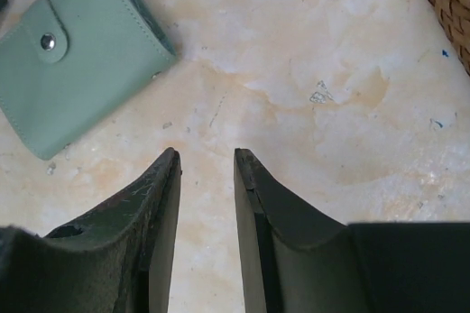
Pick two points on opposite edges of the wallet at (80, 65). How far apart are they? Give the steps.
Actual size ≈ 7.8 cm
Endpoints: (32, 3), (114, 108)
Size in pixels = √((114 - 32)² + (108 - 3)²) = 133 px
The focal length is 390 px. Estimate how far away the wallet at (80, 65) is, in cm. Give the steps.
Depth = focal length · actual size / size in pixels = 390 · 7.8 / 133 = 22.9 cm
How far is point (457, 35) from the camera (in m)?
0.168
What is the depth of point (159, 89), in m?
0.229
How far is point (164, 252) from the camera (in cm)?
10.6
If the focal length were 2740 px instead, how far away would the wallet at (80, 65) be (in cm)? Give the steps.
Depth = focal length · actual size / size in pixels = 2740 · 7.8 / 133 = 160.7 cm
